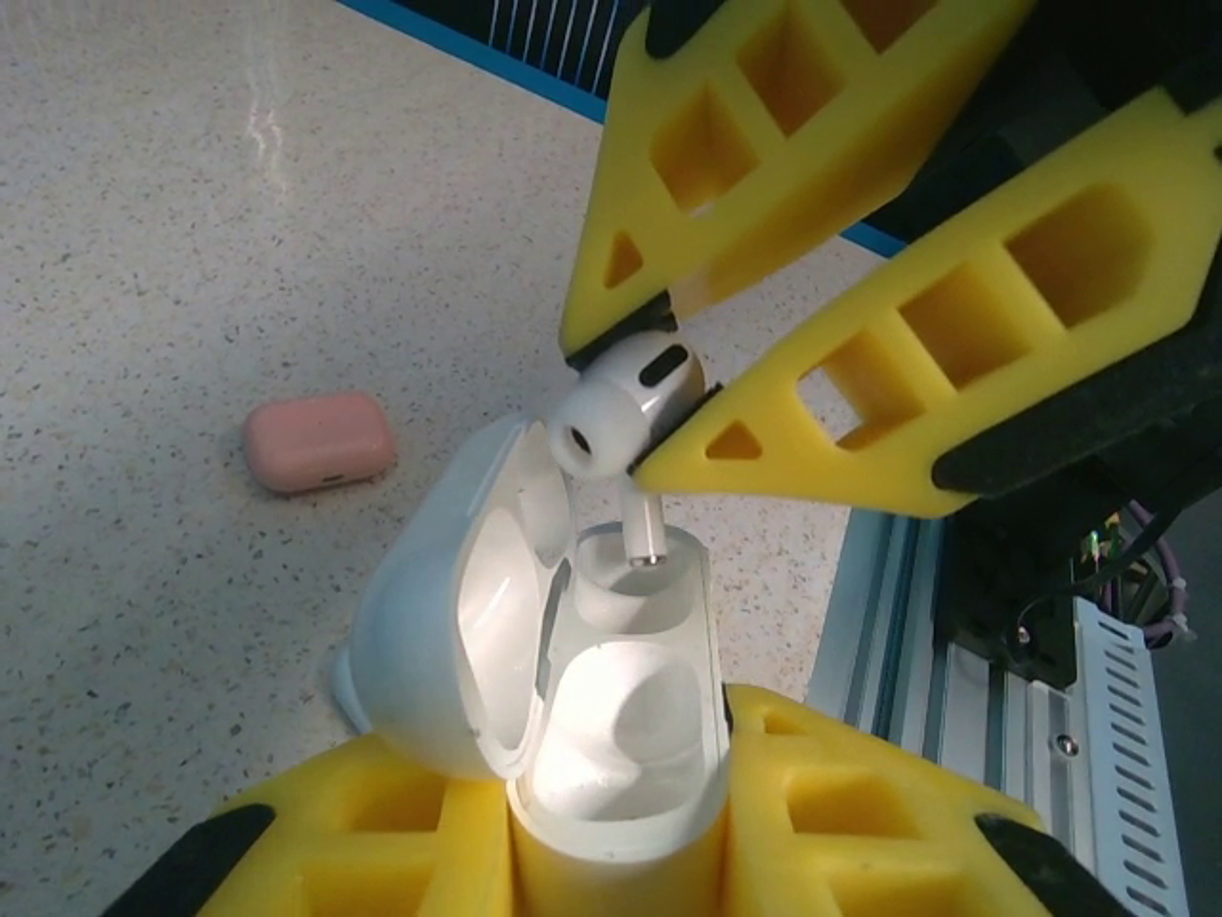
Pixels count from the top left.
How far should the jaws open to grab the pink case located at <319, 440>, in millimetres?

About 42 mm

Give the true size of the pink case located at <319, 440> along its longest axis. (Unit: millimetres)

About 59 mm

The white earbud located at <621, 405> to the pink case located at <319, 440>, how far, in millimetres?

About 259 mm

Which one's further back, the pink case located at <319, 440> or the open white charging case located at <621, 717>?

The pink case

